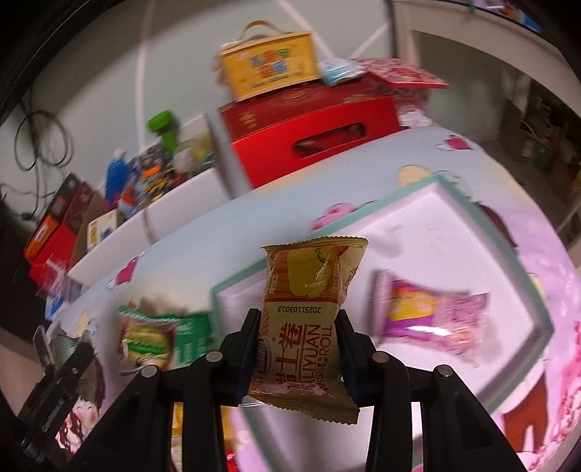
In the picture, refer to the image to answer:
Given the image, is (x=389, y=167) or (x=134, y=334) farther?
(x=389, y=167)

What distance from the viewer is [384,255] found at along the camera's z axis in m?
0.22

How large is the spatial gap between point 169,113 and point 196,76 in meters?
0.12

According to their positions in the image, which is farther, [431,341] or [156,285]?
[156,285]

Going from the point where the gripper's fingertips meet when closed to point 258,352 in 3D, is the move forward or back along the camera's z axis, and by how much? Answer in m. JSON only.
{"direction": "back", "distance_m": 0.036}

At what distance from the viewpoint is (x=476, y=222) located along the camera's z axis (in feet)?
0.62

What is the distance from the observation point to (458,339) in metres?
0.13

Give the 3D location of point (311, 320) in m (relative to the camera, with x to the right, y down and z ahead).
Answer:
(0.008, 0.028, 0.095)

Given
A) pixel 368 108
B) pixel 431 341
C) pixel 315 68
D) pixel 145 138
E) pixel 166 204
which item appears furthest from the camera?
pixel 145 138

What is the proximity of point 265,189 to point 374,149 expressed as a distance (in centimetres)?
18.0

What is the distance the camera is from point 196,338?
0.640 feet

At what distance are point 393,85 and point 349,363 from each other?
488 mm

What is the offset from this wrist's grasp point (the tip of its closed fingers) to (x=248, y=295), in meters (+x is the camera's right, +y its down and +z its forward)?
(-0.048, 0.004, 0.093)

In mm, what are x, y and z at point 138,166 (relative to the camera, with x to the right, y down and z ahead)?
(-415, -239, 455)

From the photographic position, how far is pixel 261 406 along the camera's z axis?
170 millimetres

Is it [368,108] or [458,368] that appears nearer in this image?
[458,368]

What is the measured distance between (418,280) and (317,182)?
0.18m

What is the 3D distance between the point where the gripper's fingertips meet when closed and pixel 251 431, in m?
0.11

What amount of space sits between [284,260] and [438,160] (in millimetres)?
299

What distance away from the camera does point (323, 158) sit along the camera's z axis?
0.37 m

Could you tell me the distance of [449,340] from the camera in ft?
0.43

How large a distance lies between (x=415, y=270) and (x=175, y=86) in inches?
24.59

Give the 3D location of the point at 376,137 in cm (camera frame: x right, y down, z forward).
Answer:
(16.1, -23.4, 37.4)

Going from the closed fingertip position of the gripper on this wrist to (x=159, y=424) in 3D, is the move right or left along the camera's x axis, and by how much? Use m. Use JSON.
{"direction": "left", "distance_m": 0.044}

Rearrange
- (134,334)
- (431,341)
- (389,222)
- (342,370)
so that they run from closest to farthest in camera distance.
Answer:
1. (342,370)
2. (431,341)
3. (134,334)
4. (389,222)

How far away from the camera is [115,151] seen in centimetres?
36.9

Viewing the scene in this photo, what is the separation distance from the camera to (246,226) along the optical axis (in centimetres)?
28.3
